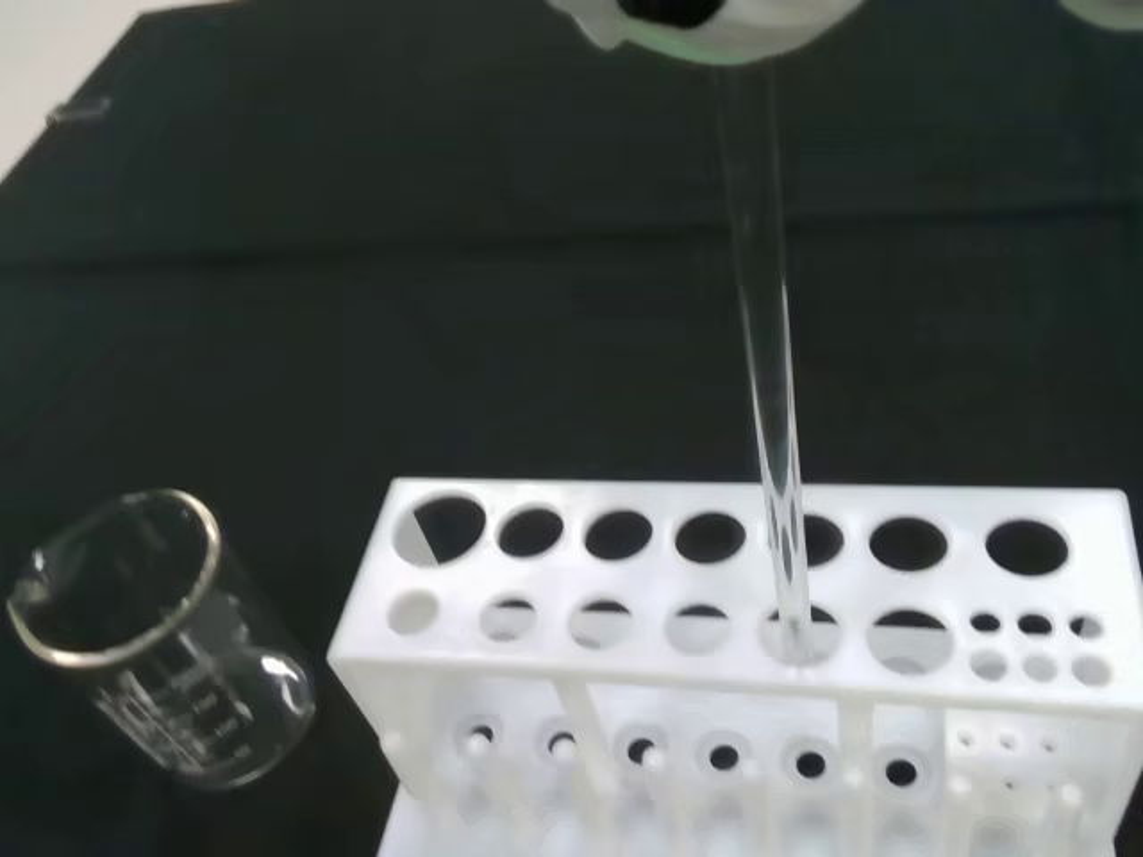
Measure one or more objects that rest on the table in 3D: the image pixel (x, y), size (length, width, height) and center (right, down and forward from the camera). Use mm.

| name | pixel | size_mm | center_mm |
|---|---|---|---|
| clear glass beaker | [143, 602] | [69, 66, 96] | [-139, 79, 392] |

